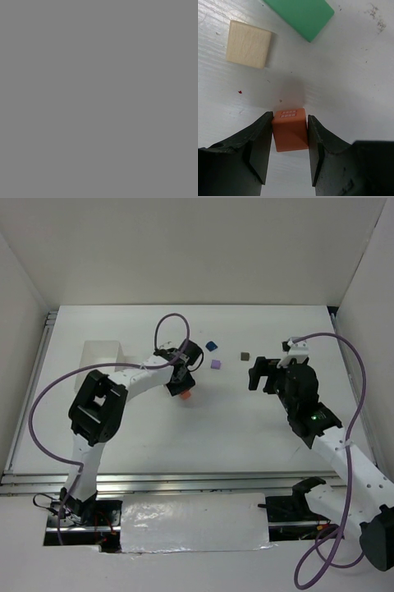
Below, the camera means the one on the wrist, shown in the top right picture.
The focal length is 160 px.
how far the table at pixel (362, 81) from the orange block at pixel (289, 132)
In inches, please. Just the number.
3.6
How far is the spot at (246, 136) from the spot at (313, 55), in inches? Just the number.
3.7
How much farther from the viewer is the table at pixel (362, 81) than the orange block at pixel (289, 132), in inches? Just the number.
1.2
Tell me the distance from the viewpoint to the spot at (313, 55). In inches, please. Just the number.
5.7
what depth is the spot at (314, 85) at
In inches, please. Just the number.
6.2
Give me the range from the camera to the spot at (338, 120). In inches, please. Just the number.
7.1
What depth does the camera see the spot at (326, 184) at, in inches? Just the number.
2.7
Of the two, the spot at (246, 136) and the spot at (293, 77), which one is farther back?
spot at (293, 77)
